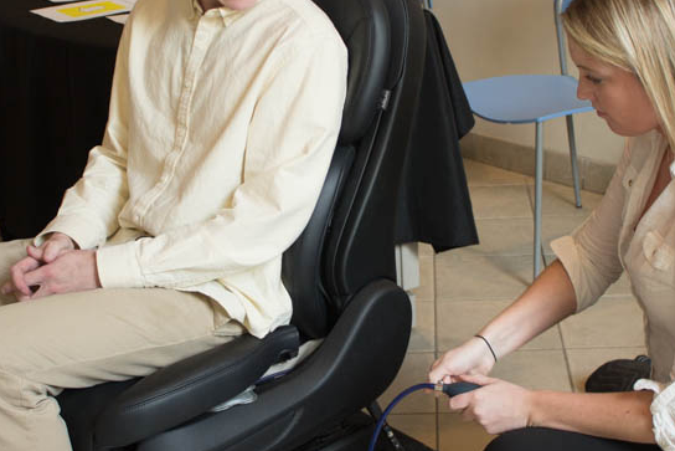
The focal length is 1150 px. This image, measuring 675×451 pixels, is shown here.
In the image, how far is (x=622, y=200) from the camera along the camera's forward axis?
5.68 ft

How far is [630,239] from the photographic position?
1.66 m

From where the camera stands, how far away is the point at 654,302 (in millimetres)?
1591

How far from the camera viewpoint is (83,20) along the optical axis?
116 inches

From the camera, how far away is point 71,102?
283 cm

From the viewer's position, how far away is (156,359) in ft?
5.66

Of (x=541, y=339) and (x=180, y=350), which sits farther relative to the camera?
(x=541, y=339)

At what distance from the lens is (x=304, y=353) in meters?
1.85

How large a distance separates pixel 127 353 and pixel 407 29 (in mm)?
673

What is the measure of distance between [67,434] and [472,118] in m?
1.54

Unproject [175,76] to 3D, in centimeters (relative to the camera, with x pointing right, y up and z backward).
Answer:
(-27, 25, -192)

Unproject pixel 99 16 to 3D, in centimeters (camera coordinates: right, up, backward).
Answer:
(-61, 54, -296)

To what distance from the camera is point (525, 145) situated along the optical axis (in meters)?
3.79

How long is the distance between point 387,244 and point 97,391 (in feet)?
1.71

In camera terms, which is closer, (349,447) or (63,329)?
(63,329)

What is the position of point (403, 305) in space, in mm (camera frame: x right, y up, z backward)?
(110, -131, -1899)

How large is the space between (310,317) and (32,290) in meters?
0.45

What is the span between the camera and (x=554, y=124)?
3.69 m

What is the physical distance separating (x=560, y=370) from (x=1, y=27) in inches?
65.8

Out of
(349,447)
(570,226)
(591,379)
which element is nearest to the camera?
(349,447)

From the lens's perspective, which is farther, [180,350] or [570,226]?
[570,226]

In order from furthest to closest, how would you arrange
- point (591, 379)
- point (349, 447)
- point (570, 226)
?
point (570, 226) → point (591, 379) → point (349, 447)

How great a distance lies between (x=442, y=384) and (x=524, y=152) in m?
2.24
